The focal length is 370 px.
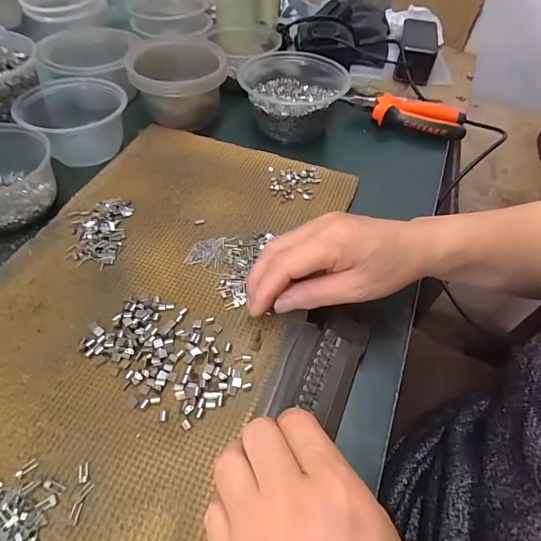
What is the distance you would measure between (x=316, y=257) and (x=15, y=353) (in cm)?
23.3

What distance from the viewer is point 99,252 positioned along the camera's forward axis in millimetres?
335

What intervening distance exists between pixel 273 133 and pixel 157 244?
0.721ft

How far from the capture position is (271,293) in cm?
25.7

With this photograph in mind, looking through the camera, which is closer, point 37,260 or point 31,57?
point 37,260

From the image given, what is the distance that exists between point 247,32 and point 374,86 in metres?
0.211

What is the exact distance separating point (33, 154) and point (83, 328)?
20.6 cm

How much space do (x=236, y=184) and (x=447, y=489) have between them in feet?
1.063

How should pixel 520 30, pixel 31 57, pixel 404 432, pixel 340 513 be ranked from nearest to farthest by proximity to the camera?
pixel 340 513 → pixel 404 432 → pixel 31 57 → pixel 520 30

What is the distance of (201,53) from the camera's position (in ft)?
1.533

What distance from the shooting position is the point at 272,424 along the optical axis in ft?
0.633

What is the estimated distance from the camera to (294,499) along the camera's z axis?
16.2cm

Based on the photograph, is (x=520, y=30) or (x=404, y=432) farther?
(x=520, y=30)

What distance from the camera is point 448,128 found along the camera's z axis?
0.477 m

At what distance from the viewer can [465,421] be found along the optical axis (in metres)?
0.297

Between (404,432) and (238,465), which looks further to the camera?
(404,432)

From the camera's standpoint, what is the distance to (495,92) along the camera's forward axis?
0.673 meters

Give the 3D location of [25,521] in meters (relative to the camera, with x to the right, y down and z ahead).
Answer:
(-0.138, 0.142, 0.210)

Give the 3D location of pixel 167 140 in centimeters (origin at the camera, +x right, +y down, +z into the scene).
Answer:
(-12.4, -15.7, 44.6)

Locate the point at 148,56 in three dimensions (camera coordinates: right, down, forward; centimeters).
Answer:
(-15.7, -27.6, 47.7)

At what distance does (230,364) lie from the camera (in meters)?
0.275

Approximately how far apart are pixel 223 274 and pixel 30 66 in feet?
1.104

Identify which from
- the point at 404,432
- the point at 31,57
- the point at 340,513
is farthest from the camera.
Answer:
the point at 31,57
